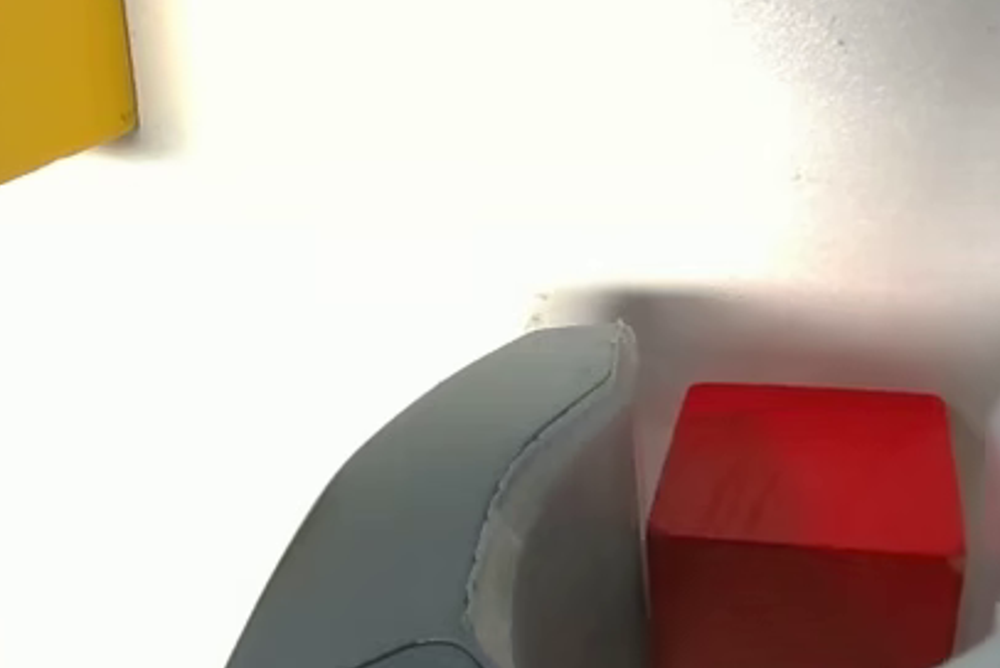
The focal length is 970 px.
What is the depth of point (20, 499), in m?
0.209
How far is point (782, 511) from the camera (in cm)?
12.6
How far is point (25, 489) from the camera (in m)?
0.207
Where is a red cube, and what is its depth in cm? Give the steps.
Location: (809, 521)
Edge pixels: (649, 548), (961, 548)
Apparent size = 961 - 649 = 312 px
Real size: about 3.9 cm
Distance = focal length * real size / apparent size = 970 * 3.9 / 312 = 12.1 cm
